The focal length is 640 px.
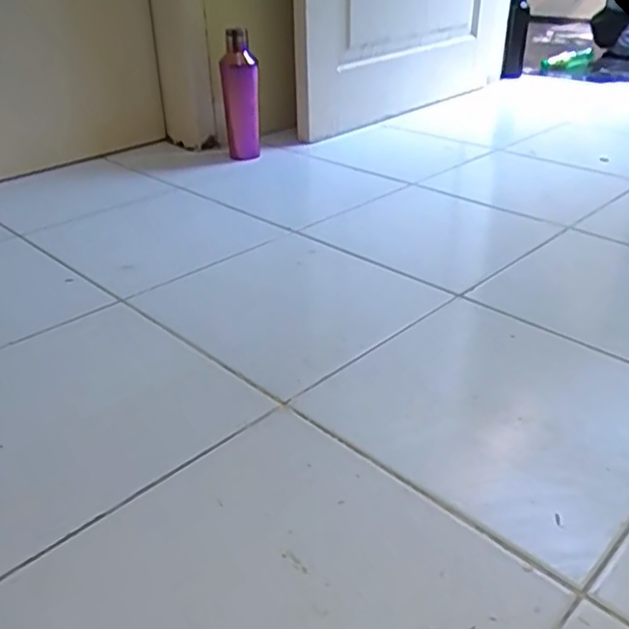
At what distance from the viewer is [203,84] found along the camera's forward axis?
1206mm

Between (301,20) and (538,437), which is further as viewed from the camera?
(301,20)

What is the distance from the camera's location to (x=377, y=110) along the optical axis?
1.468m

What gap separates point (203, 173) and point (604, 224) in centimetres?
71.5

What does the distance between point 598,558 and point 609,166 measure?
93.9cm

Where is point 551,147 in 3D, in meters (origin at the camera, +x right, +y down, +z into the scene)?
(0.470, -0.332, 1.260)

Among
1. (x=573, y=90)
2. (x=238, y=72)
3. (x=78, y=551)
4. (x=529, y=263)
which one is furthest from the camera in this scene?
(x=573, y=90)

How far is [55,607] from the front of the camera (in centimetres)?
44.2

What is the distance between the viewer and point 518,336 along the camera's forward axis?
2.339 feet

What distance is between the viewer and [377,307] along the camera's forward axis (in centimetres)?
104.7

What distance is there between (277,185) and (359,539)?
983mm

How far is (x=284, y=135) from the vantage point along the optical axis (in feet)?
4.687

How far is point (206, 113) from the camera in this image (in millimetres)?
1209

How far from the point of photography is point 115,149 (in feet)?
4.343

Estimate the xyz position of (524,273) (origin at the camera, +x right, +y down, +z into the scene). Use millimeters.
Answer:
(272, -53, 824)

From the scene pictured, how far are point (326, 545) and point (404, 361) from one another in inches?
9.36

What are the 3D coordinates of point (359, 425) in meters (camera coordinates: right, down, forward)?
(0.042, 0.103, 0.588)

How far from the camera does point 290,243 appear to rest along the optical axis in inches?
36.37

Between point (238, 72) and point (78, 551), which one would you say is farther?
point (238, 72)

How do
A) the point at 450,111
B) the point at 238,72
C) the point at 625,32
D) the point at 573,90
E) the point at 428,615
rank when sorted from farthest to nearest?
the point at 625,32 > the point at 573,90 > the point at 450,111 > the point at 238,72 > the point at 428,615

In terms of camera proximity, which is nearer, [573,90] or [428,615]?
[428,615]

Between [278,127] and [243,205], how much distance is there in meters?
0.243

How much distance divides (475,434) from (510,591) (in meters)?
0.158
